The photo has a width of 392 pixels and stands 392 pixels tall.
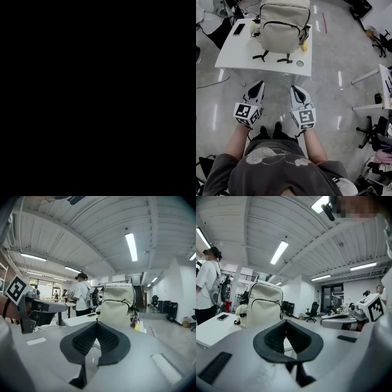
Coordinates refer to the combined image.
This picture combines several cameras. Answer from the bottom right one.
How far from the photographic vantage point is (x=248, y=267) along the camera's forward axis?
2.582 metres

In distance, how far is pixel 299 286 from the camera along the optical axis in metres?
3.667

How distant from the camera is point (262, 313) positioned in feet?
1.225

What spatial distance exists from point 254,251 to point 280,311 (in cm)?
280.0

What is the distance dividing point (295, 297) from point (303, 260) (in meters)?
2.185

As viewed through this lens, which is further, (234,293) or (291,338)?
(234,293)

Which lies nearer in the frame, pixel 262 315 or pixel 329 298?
pixel 262 315

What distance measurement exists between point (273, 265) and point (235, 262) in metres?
2.314

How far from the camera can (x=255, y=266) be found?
2.775m

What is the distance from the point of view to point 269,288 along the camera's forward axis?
1.520 ft

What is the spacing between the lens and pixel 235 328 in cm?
28.1

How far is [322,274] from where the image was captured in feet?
10.798

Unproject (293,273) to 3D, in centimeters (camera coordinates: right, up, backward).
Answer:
(0.7, 138.0, -377.0)

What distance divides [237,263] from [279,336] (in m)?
4.096

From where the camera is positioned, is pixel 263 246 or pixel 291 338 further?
pixel 263 246

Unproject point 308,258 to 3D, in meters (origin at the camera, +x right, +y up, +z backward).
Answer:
(0.667, 1.528, -2.311)

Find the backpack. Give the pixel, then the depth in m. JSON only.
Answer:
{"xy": [263, 308], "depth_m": 0.388}

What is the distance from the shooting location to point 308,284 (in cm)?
397.4
